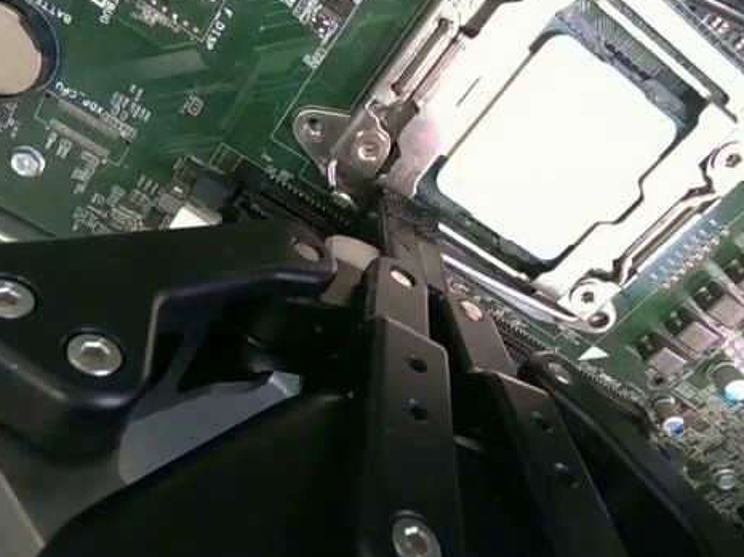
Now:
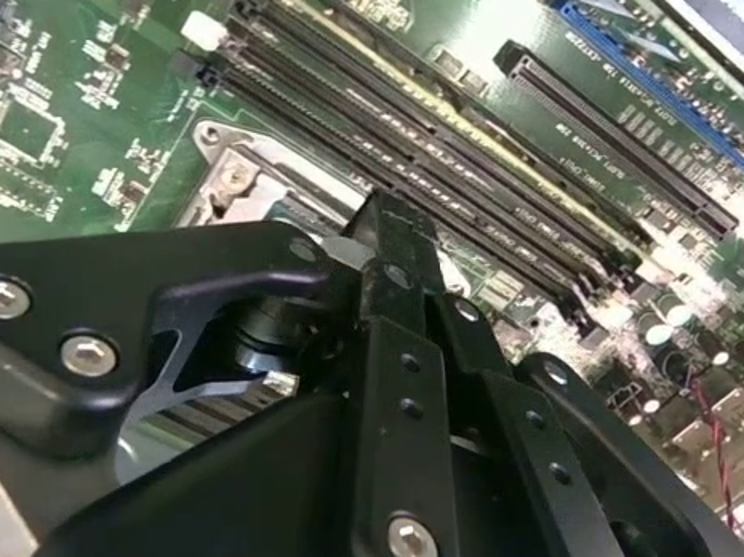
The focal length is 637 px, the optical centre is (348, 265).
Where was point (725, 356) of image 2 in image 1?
out of view
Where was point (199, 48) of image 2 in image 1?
out of view
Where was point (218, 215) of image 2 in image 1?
[466, 34]
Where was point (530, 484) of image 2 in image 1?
on the gripper
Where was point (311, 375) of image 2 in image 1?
on the gripper
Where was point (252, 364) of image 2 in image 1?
moved
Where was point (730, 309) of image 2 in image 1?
out of view
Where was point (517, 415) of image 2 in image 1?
on the gripper
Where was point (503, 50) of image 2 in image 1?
out of view
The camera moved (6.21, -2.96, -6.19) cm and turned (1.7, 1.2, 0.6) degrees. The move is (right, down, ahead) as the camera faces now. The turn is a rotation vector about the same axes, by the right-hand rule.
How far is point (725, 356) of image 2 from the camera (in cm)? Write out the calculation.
Same point in image 1: out of view, so can't triangulate
Estimated depth ≈ 22.0 cm
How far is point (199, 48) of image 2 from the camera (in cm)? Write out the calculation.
Same point in image 1: out of view, so can't triangulate
Estimated depth ≈ 16.5 cm
